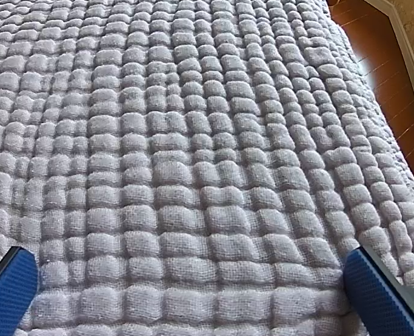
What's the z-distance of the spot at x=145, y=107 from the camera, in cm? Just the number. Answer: 13.7
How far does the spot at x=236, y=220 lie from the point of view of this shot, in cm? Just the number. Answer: 11.2
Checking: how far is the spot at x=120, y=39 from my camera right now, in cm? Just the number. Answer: 15.9
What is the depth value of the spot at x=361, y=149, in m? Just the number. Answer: 0.128
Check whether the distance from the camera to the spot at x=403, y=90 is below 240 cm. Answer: Yes
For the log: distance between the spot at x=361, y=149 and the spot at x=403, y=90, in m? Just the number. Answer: 1.377
